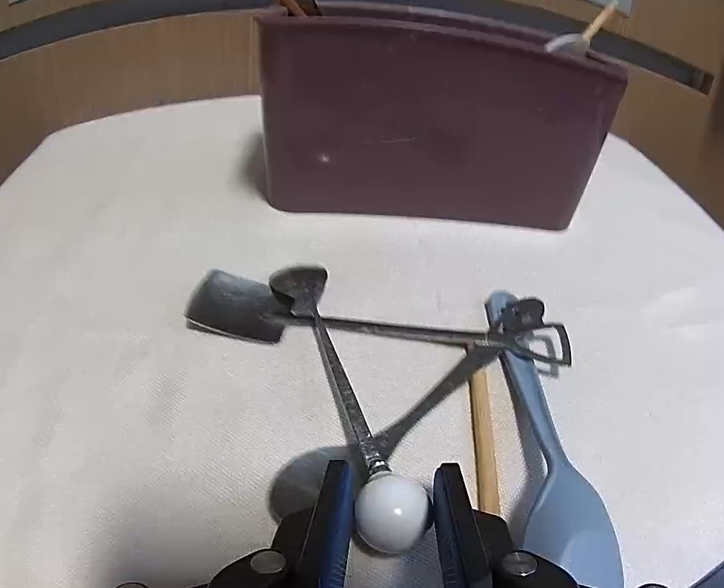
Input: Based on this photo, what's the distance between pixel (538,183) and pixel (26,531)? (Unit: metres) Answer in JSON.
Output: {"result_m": 0.276}
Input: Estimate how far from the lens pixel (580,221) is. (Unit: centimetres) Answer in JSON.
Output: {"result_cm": 26.8}
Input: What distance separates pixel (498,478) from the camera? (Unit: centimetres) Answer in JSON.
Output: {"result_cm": 13.5}
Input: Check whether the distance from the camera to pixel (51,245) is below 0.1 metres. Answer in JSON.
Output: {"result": false}
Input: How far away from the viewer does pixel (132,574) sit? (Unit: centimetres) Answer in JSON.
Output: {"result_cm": 10.1}
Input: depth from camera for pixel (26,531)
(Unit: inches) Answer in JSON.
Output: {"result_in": 4.1}
